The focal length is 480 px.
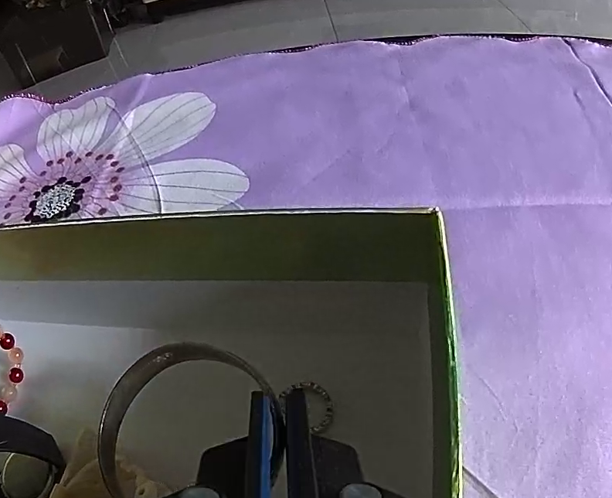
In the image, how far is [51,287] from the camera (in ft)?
0.618

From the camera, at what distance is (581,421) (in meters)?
0.158

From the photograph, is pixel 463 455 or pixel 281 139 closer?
pixel 463 455

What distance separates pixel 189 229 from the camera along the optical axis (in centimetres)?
15.2

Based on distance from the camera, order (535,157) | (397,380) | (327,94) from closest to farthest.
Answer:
1. (397,380)
2. (535,157)
3. (327,94)

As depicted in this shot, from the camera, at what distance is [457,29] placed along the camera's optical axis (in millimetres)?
1294

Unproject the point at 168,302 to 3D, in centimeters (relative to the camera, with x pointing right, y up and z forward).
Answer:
(-5.6, -2.2, 18.8)

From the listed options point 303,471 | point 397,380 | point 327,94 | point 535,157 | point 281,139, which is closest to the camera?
point 303,471

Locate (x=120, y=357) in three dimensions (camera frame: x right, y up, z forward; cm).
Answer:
(-8.4, -4.8, 19.9)

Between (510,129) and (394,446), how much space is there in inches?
8.23

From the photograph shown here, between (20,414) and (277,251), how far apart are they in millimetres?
148

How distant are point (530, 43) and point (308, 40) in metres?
1.076

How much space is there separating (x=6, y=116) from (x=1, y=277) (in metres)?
0.258

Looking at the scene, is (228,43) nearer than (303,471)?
No

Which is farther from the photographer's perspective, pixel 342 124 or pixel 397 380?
pixel 342 124

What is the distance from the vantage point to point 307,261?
0.160 metres

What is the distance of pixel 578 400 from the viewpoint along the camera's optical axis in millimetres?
163

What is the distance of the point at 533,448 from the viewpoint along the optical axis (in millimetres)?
155

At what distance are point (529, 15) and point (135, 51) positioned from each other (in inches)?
52.87

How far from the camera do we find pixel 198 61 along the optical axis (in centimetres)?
132.7

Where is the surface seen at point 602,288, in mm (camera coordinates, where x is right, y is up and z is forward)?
(141, -16, 194)

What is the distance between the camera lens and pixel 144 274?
0.174 meters

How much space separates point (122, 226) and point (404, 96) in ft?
0.727
